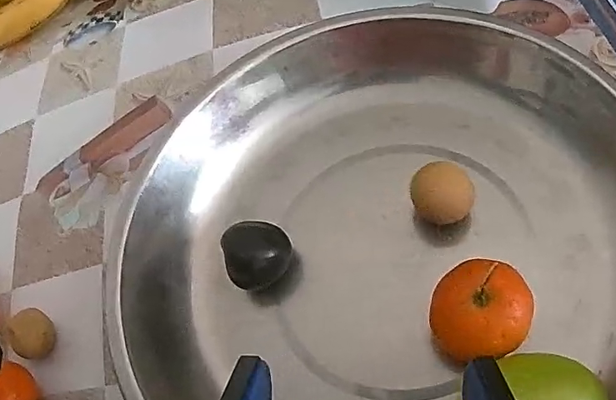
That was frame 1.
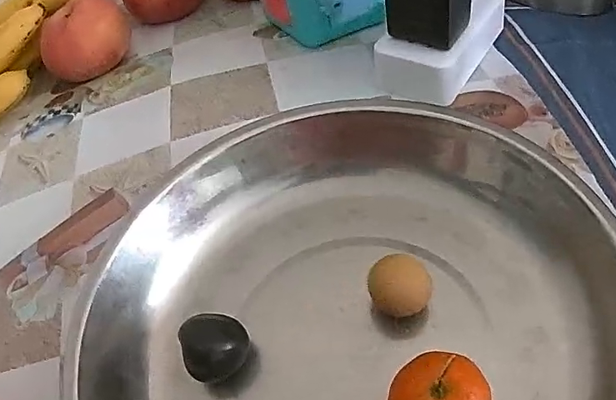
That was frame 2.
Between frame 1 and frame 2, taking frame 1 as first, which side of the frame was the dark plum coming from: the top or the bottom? the top
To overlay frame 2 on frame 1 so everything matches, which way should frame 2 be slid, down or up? up
